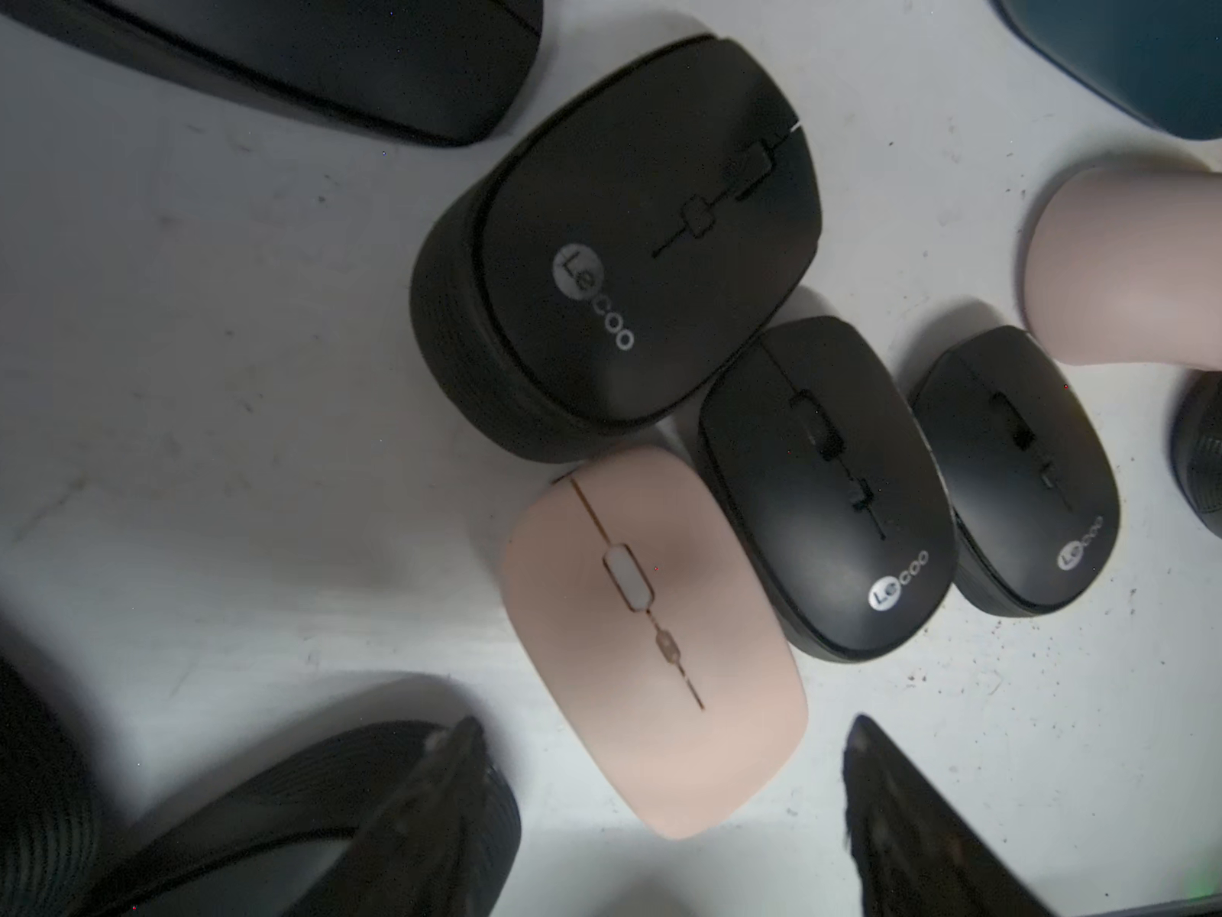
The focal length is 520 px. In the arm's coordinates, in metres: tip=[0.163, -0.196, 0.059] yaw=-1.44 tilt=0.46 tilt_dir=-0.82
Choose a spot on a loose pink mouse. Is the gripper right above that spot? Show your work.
Loose pink mouse: pixel (647, 636)
Spot straight below the gripper: (620, 662)
Gap right in the image ≈ 0.007 m
Gap up in the image ≈ 0.005 m
Image right, in the arm's axes = (cos(yaw), sin(yaw)) = (cos(-1.44), sin(-1.44)) = (0.130, -0.991)
Image up, in the arm's axes = (-sin(yaw), cos(yaw)) = (0.991, 0.130)
Move = gap right * image right + gap up * image up = 0.007 * (0.130, -0.991) + 0.005 * (0.991, 0.130) = (0.006, -0.006) m
New position = tip + move = (0.163, -0.196) + (0.006, -0.006) = (0.169, -0.202) m
Length of the move = sqrt(0.006^2 + (-0.006)^2) = 0.008 m
Lined up (within 0.02 m)? 0.008 < 0.02, so yes
